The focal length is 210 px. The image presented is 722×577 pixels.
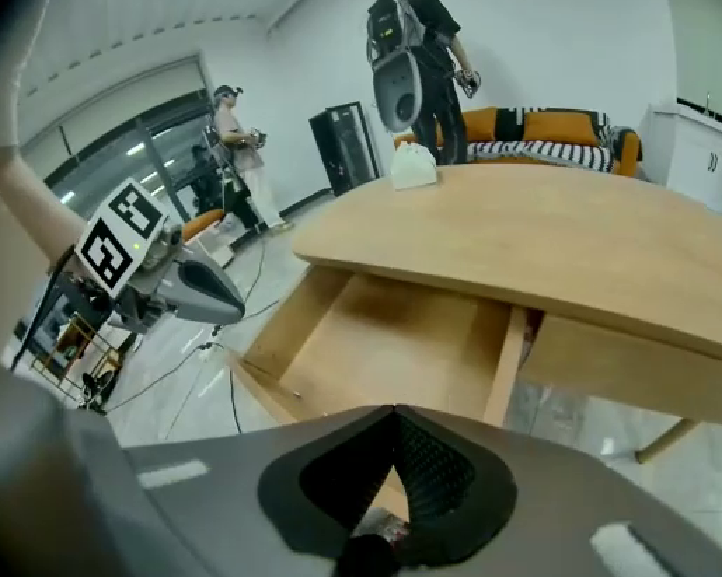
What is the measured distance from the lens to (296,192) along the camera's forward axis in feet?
9.251

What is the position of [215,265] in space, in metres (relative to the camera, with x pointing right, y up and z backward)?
(-0.192, 0.032, -0.258)

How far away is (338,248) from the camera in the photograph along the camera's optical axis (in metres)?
0.301

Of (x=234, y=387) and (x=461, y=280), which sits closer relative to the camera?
(x=461, y=280)

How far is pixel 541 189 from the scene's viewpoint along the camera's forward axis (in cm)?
25.8

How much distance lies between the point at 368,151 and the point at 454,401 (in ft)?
8.743

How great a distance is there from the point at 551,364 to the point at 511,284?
103 mm

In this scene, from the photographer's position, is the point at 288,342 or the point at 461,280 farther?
the point at 288,342

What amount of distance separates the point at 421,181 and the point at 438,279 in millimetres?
328

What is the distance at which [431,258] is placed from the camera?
0.682 ft

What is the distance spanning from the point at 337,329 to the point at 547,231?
32.1cm

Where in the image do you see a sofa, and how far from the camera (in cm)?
(546, 128), 90.0 cm

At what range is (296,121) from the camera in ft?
7.862

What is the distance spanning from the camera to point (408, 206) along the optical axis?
13.75 inches

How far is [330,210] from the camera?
493 mm

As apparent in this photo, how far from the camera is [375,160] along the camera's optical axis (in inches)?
90.44

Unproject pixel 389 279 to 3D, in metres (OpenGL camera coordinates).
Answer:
(0.049, 0.016, -0.366)

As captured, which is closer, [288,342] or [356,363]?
[356,363]
